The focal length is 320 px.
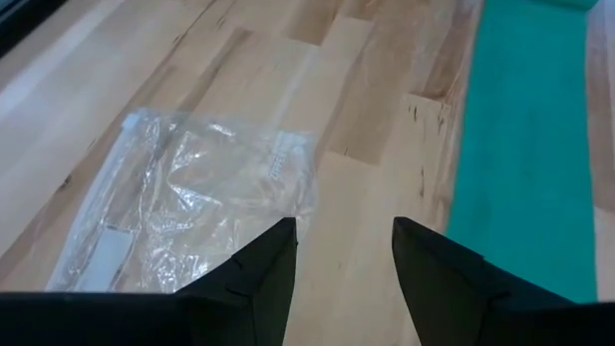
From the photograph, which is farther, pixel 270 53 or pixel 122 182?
pixel 270 53

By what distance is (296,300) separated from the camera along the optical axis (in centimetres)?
21.2

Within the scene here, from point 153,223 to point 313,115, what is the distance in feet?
0.51

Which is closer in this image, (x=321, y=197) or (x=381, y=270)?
(x=381, y=270)

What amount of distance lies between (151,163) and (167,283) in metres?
0.10

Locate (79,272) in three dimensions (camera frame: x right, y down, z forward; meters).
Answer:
(-0.157, 0.068, 0.217)

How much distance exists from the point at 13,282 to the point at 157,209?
101 millimetres

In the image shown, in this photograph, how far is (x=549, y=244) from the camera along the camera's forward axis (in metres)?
0.23

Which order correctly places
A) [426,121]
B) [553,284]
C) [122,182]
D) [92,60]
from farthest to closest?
[92,60] > [426,121] > [122,182] > [553,284]

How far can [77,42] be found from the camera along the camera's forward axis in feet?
1.06

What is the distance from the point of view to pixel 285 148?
0.27 metres

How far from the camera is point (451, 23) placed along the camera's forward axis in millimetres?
349

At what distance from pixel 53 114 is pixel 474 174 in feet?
1.19

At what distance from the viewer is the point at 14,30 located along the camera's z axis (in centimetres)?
32.0

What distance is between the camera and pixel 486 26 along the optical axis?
1.137ft

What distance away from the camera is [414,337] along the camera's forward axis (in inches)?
7.98

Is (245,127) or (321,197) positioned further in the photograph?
(245,127)

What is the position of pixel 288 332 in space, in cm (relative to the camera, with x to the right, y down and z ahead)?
(-1.2, 10.1, 20.3)

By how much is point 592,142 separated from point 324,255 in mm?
253

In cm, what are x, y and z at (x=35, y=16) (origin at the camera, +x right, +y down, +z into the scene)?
(-28.4, -16.3, 33.4)

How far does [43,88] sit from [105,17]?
105 millimetres

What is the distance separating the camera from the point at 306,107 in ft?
0.95

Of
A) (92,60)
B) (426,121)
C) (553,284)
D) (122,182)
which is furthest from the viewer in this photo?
(92,60)
